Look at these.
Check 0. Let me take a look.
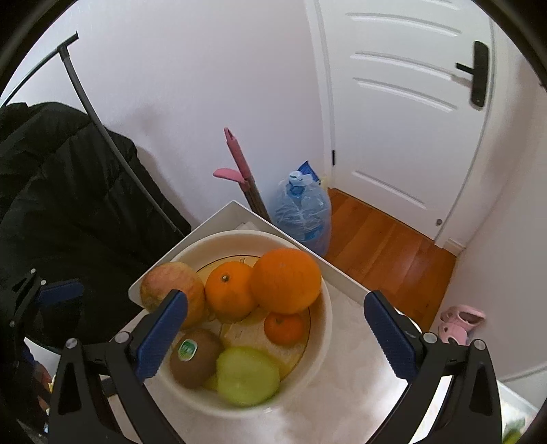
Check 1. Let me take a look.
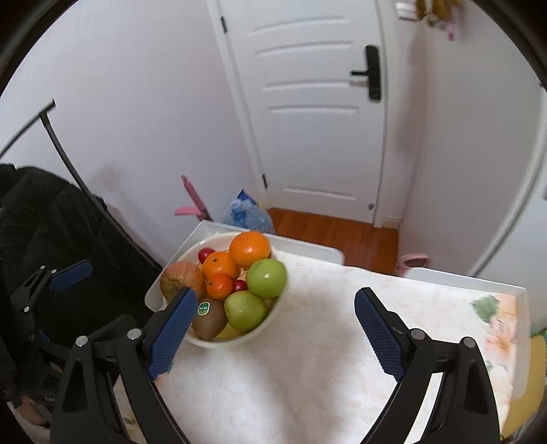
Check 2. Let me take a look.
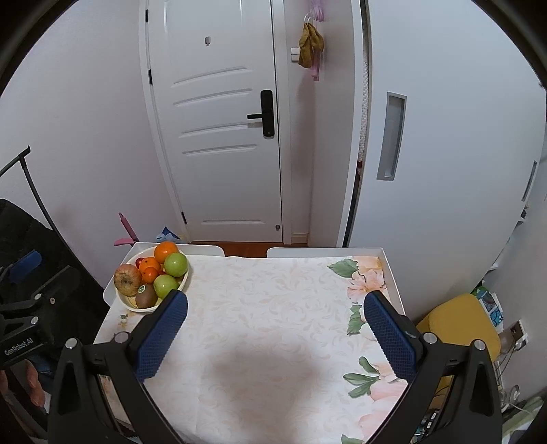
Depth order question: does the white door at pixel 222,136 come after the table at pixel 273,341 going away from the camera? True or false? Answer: True.
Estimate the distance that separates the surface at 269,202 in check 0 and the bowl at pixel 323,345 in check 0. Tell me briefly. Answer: About 93.4 centimeters apart.
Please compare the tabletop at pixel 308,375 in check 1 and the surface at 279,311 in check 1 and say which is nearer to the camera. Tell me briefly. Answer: Going with the tabletop at pixel 308,375 in check 1.
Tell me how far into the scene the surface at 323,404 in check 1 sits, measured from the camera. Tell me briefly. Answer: Estimated at 18.4 centimeters.
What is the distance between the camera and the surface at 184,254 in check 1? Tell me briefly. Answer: That's 34.2 centimeters.
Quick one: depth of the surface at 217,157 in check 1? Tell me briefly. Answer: The camera is 101.4 centimeters from the surface at 217,157 in check 1.
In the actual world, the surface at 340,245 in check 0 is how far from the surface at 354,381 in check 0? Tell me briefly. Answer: My estimate is 97.9 centimeters.
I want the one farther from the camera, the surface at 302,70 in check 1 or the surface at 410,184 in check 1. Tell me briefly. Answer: My answer is the surface at 410,184 in check 1.
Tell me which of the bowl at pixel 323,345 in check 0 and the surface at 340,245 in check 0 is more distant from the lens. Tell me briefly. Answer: Looks like the surface at 340,245 in check 0.
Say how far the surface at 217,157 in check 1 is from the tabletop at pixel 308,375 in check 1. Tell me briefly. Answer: About 104.0 centimeters.
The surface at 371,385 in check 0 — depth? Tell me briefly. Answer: Close to 14.0 centimeters.
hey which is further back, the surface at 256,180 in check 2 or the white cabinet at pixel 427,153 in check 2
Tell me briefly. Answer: My answer is the surface at 256,180 in check 2.
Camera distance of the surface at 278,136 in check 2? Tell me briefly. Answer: The camera is 108.5 centimeters from the surface at 278,136 in check 2.
